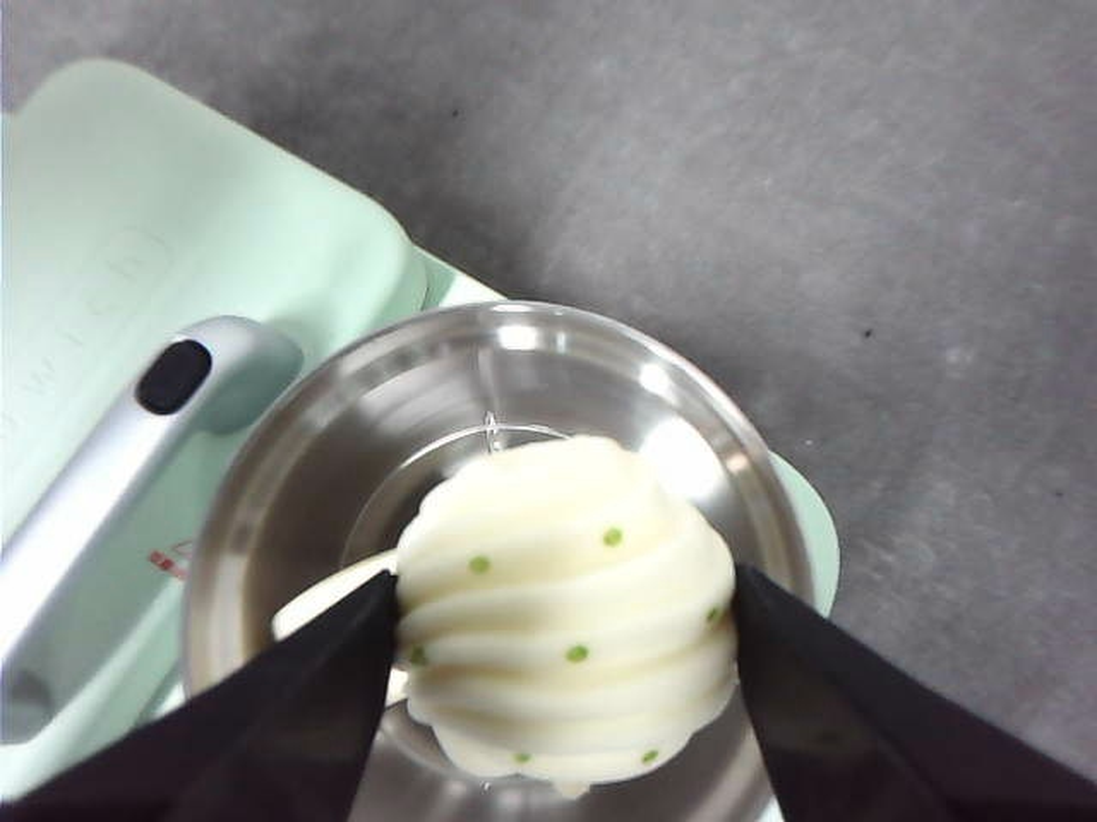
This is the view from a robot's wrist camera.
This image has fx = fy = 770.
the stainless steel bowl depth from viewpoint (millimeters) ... 221
